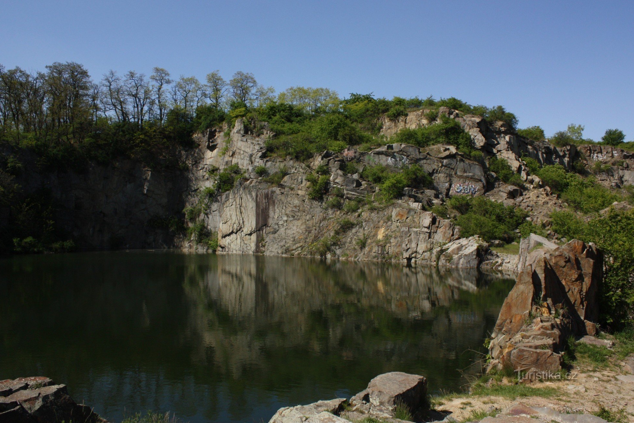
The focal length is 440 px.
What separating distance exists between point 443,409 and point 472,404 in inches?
28.6

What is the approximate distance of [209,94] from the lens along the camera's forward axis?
79.3 meters

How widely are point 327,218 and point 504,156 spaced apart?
87.8ft

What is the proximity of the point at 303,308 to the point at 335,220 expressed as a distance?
32.4 m

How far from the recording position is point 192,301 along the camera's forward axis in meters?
25.0

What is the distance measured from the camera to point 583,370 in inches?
482

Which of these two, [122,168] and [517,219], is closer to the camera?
[517,219]

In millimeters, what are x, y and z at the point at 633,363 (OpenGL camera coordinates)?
(9047, -4338, -12548)

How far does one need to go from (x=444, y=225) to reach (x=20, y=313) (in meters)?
38.1

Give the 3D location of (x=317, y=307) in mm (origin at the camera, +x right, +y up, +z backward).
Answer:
(-1, -5339, -24204)

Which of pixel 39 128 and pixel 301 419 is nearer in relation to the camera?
pixel 301 419

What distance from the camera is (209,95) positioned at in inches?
3121

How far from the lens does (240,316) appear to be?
21948mm

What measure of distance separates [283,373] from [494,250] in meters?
35.0

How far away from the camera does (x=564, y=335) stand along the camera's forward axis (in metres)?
13.9

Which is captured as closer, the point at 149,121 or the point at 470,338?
the point at 470,338

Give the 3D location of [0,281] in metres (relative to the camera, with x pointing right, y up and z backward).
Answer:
(-22.21, -4.91, -30.47)

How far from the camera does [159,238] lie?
6937 cm

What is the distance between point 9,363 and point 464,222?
41.5 metres

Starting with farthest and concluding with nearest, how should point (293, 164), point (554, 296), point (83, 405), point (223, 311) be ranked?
1. point (293, 164)
2. point (223, 311)
3. point (554, 296)
4. point (83, 405)

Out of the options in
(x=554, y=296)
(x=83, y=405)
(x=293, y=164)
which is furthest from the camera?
(x=293, y=164)

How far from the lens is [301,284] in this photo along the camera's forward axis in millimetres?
32230

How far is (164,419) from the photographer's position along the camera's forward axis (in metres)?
9.72
